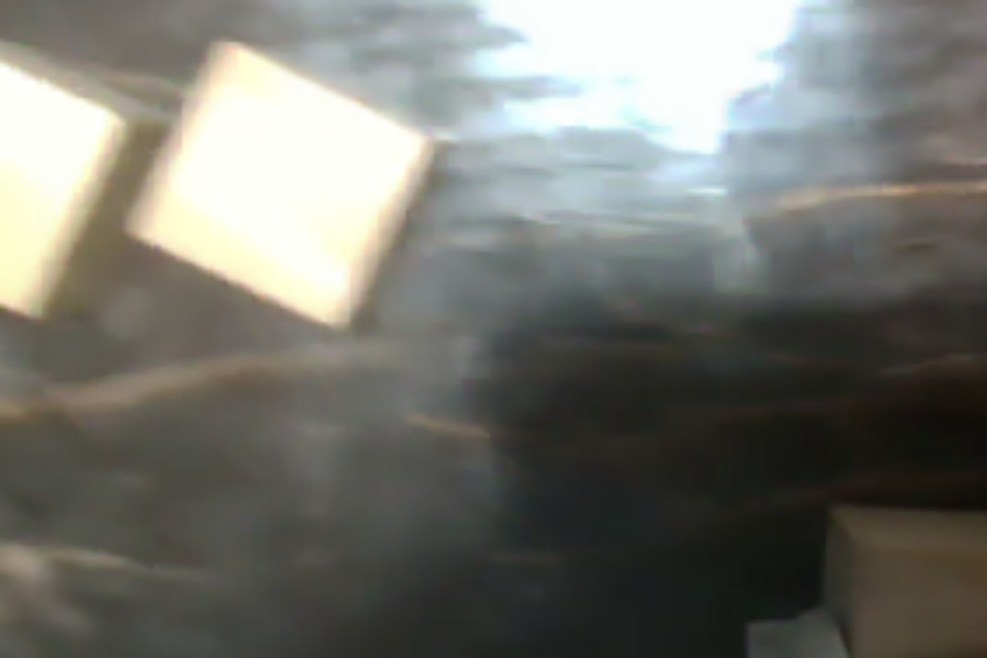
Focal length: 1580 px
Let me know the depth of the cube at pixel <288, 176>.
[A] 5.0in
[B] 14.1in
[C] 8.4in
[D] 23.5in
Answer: C
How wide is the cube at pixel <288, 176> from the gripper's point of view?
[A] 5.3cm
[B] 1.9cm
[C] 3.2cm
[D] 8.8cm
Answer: C
